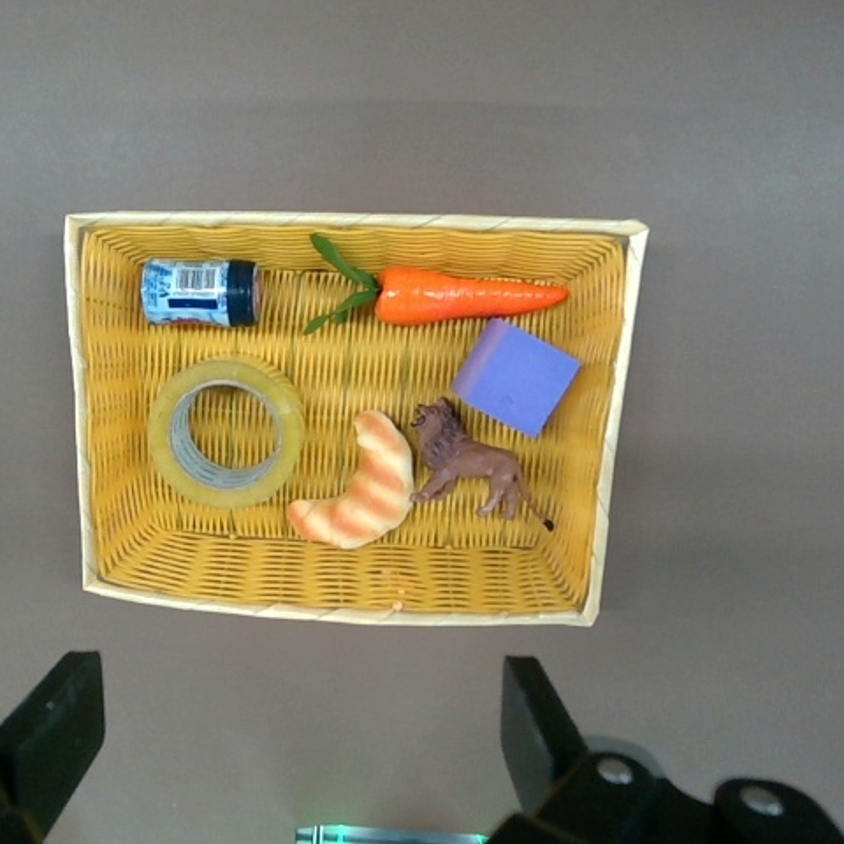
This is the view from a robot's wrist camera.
### I need the approach-axis distance from the fingertips to the striped croissant.
34.3 cm

### I need the approach-axis distance from the fingertips to the carrot at 407,294.
33.2 cm

### I need the approach-axis distance from the fingertips to the purple block.
30.8 cm

### I need the approach-axis distance from the fingertips to the yellow basket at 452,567.
36.3 cm

### I'm trying to aim at the purple block — tell me the sideways and up/down shift.
12.4 cm to the right; 5.7 cm up

### Operator check: the carrot at 407,294 left or right of TCP?
Right

### For the next grasp on the yellow basket, shift left or shift right?
Right

